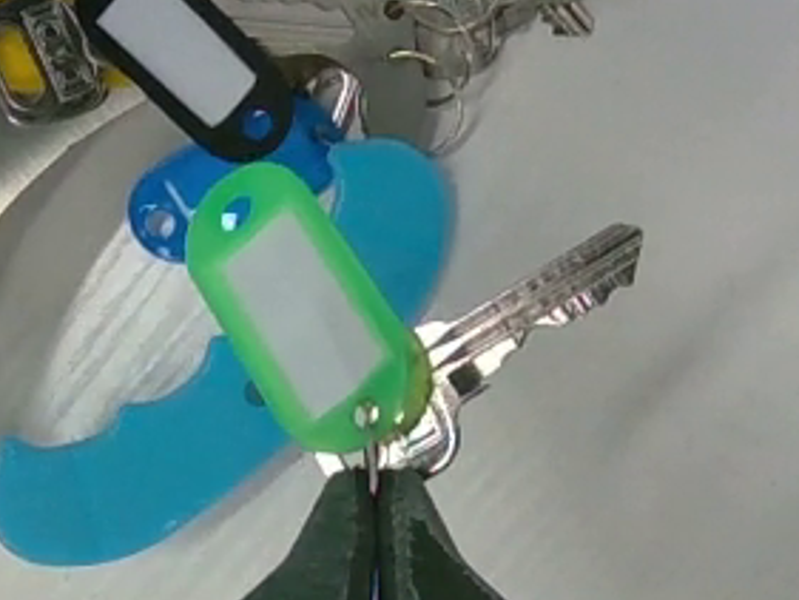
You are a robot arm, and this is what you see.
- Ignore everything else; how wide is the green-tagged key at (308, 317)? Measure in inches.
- 0.8 in
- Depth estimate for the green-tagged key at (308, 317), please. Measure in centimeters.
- 15.4 cm
